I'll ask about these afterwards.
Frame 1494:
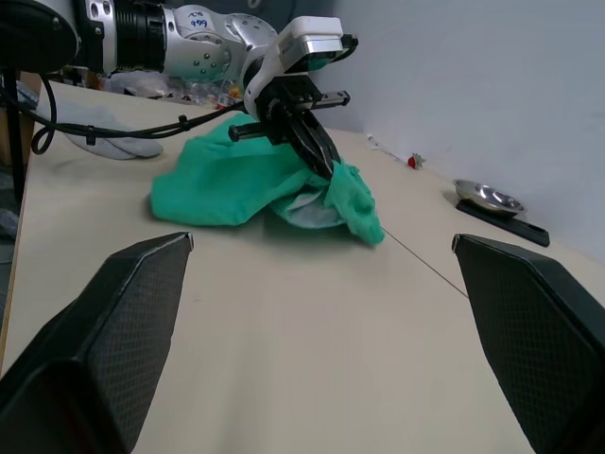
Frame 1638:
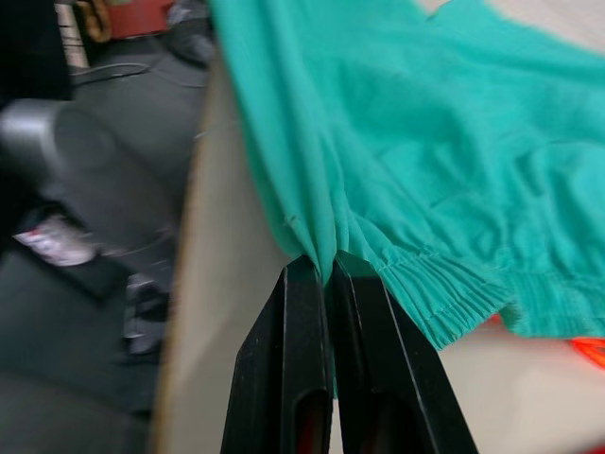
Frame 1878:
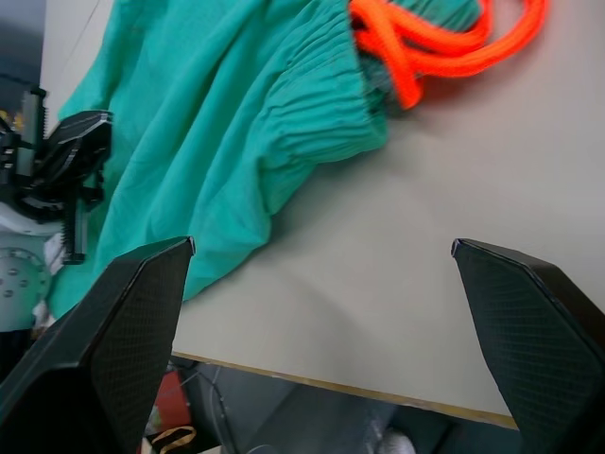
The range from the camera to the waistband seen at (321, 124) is 12.2 cm.
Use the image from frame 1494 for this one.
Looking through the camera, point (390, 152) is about 93.9 cm away.
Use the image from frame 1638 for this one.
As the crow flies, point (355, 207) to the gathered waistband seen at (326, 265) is 4.6 cm.
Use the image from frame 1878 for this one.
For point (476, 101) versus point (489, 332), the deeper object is point (476, 101).
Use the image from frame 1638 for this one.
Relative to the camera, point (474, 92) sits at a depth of 20.8 cm.
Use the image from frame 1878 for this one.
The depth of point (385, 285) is 13.0 cm.
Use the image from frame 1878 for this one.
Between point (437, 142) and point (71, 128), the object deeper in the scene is point (71, 128).
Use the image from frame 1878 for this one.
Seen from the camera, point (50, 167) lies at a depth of 22.3 cm.
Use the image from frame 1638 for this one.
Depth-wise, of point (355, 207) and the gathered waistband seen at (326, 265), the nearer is the gathered waistband seen at (326, 265).
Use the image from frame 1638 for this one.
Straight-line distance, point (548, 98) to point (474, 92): 5.2 cm.
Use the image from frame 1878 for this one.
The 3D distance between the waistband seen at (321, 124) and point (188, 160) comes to 9.8 cm.
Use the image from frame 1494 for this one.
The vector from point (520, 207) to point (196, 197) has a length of 63.3 cm.
